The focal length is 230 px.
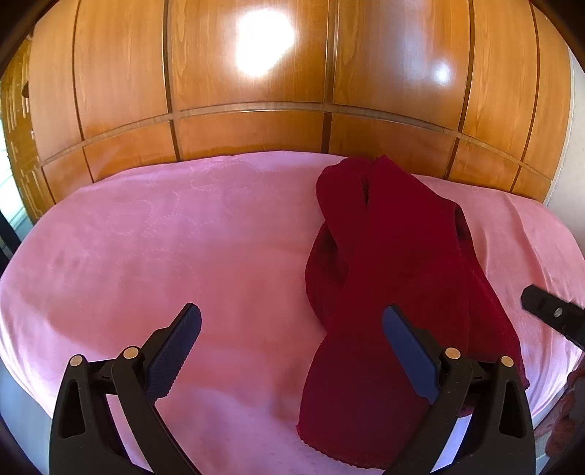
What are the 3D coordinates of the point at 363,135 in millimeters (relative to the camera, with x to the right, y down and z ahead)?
(173, -270, 493)

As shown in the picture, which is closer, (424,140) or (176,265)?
(176,265)

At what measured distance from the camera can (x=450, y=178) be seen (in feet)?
1.79

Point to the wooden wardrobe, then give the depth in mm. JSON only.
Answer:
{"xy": [256, 91], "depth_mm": 431}

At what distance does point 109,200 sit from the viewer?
0.36m

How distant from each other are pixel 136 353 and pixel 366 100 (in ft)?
1.91

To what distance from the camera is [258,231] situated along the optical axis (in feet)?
0.97

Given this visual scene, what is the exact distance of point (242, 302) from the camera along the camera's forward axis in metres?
0.21

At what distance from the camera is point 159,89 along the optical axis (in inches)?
15.62

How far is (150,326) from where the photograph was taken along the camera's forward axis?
0.594ft

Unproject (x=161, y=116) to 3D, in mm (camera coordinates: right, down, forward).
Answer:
(-349, -335, 445)

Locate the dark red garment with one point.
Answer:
(395, 263)

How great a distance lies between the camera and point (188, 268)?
243 mm

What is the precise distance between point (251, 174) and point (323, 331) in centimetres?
33.5

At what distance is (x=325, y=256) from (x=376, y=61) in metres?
0.48

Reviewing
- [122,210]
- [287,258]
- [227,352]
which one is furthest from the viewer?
[122,210]

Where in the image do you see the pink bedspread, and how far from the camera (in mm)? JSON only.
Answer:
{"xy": [146, 249], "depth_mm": 263}

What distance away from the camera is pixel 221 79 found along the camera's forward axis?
404 millimetres

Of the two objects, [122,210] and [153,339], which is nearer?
[153,339]

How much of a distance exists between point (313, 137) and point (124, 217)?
450 mm
